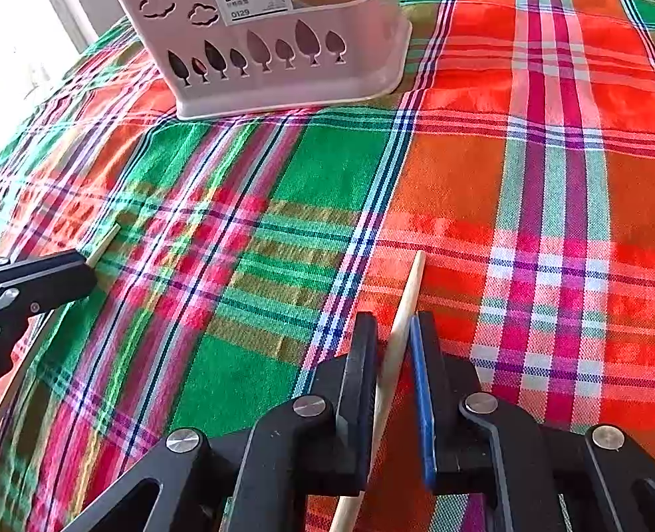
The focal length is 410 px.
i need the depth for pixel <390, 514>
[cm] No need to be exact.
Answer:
The camera is 10 centimeters from pixel <390, 514>.
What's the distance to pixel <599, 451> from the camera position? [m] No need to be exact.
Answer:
It's roughly 0.06 meters from the lens.
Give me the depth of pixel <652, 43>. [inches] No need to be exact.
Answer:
6 inches, roughly.
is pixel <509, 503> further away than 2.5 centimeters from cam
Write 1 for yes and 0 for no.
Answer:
1
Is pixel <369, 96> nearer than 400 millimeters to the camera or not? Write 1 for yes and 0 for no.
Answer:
1
